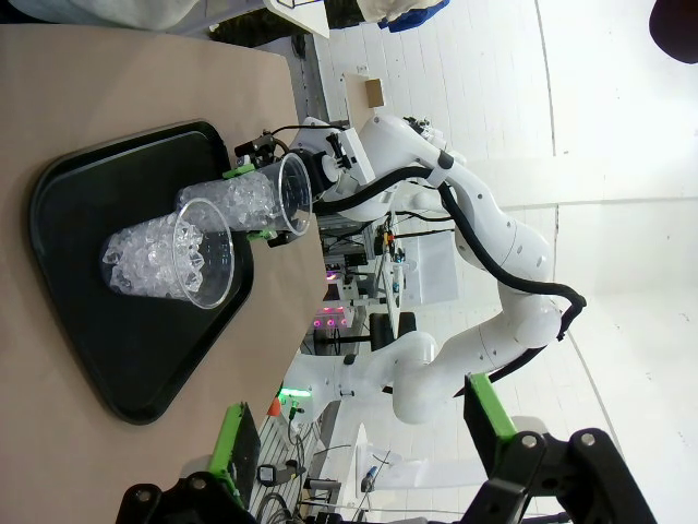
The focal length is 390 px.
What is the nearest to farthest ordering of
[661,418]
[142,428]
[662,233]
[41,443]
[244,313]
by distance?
[41,443] → [142,428] → [244,313] → [661,418] → [662,233]

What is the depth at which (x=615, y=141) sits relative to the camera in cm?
296.2

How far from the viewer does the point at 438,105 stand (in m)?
3.319

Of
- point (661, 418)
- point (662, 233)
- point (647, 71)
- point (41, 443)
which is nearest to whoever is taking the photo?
point (41, 443)

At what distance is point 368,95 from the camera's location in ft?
7.601

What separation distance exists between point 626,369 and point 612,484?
3.367 m

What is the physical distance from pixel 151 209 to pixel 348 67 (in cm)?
354.3

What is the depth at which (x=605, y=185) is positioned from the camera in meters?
3.153

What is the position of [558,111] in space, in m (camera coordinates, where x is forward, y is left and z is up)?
(3.023, -1.827, 1.578)

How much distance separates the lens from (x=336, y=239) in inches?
104.74

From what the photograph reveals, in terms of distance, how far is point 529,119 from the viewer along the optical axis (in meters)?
3.159

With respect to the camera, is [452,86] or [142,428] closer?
[142,428]

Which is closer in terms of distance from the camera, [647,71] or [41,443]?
[41,443]

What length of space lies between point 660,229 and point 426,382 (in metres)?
3.820

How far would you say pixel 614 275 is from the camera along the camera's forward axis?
137.14 inches

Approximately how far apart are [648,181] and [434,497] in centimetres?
342.0

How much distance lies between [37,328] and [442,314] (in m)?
4.082

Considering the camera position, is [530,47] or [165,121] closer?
[165,121]

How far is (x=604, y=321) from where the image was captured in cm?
323.9

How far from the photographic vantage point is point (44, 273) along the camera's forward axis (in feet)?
0.763

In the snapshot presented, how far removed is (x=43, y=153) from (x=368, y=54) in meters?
3.643

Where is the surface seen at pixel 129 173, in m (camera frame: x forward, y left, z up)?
(0.343, 0.234, 0.114)

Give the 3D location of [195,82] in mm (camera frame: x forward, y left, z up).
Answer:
(449, 219, 272)
